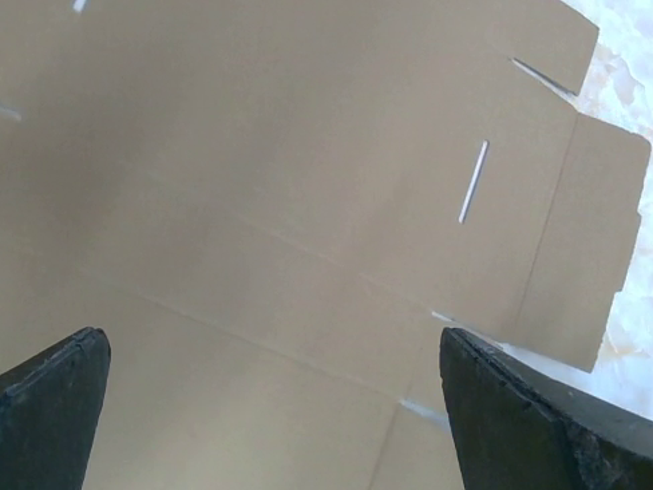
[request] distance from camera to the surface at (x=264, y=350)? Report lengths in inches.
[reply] Somewhere near 12.4 inches.
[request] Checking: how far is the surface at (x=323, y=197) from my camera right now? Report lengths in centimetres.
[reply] Maybe 33.8 centimetres.
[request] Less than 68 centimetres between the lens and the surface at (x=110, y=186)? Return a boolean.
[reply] true
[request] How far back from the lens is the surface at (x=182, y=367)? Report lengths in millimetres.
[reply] It's roughly 295 millimetres from the lens.
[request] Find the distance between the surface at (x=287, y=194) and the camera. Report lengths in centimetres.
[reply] Close to 32.8 centimetres.
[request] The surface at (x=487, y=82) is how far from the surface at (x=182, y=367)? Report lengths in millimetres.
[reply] ~272 millimetres
